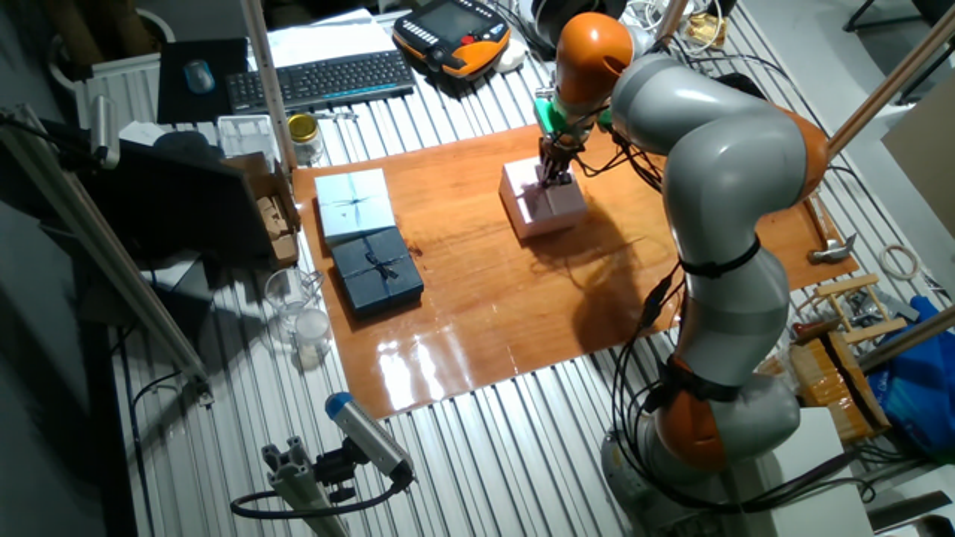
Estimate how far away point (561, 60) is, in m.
1.161
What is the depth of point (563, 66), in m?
1.160
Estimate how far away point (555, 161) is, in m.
1.392
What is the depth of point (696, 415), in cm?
95.0
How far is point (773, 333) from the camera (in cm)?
91.8
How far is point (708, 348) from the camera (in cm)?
93.4
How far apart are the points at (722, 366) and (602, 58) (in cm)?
52.2
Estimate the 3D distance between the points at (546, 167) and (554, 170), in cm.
3.4
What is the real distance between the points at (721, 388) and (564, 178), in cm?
59.4
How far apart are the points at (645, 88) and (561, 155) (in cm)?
38.6
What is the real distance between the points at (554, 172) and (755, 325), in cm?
62.7
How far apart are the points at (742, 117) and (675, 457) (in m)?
0.483
